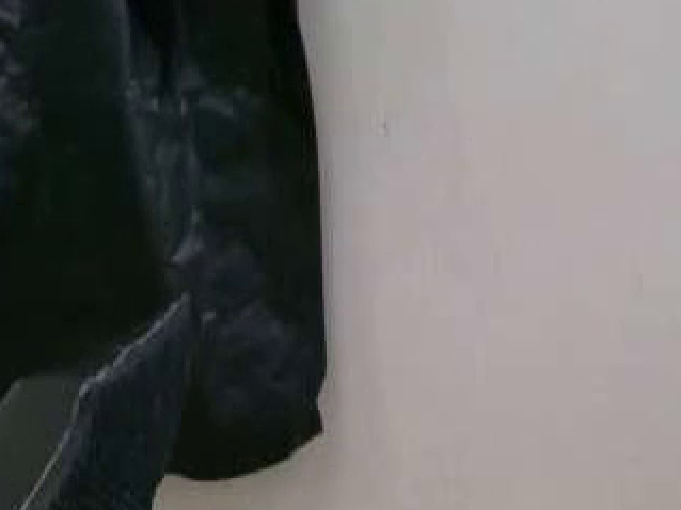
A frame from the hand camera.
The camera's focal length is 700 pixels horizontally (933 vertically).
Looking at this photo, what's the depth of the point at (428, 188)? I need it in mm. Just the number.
562

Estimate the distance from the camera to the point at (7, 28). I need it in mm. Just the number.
503

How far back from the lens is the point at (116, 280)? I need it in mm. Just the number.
531

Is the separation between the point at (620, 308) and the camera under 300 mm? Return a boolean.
False

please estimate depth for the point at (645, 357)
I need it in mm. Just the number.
576

